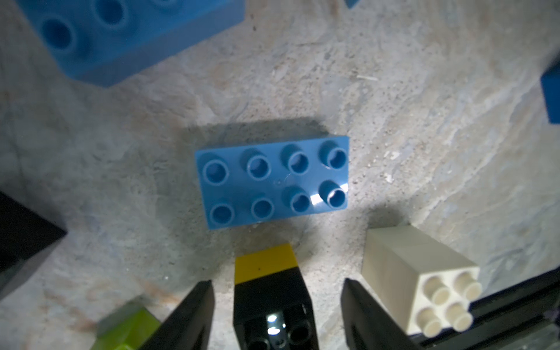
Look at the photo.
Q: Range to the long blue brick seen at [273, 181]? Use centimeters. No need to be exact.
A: 8 cm from the camera.
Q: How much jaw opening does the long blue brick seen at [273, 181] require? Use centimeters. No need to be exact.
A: 3 cm
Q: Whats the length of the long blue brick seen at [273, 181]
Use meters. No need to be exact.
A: Best guess, 0.06 m.
